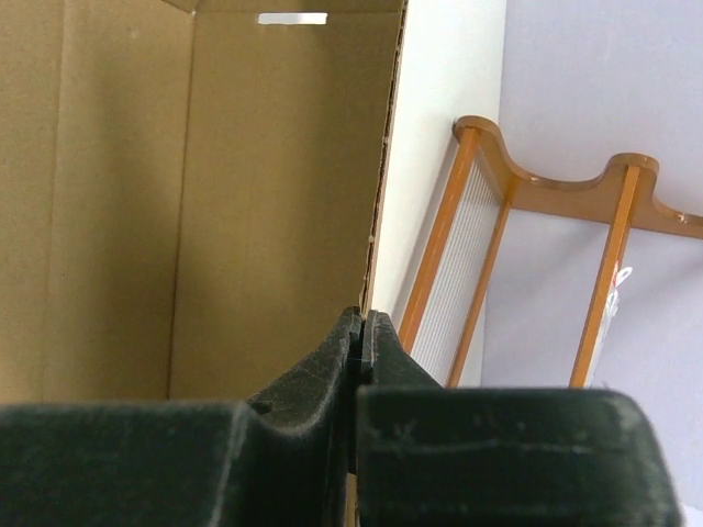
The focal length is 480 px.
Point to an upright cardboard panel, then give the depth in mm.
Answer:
[109,198], 180 mm

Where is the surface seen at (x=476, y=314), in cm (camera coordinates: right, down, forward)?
(14.7, 6.0, 55.3)

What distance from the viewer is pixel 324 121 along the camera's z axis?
0.585ft

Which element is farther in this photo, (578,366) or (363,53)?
(578,366)

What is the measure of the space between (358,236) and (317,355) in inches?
3.01

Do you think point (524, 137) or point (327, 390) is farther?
point (524, 137)

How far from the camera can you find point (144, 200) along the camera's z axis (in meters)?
0.193

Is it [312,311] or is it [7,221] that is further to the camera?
[312,311]

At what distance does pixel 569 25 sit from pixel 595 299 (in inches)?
11.21

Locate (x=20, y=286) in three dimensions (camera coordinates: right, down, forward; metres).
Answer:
(-0.107, 0.007, 0.161)

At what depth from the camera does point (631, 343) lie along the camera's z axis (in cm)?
56.7

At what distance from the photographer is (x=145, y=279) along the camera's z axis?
0.653 ft

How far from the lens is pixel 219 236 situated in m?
0.202

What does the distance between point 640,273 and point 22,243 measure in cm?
57.5

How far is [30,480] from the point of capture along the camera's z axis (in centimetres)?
3.2

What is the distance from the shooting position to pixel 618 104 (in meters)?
0.469

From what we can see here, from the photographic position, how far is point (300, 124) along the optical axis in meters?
0.183

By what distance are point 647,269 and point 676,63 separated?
0.221 metres
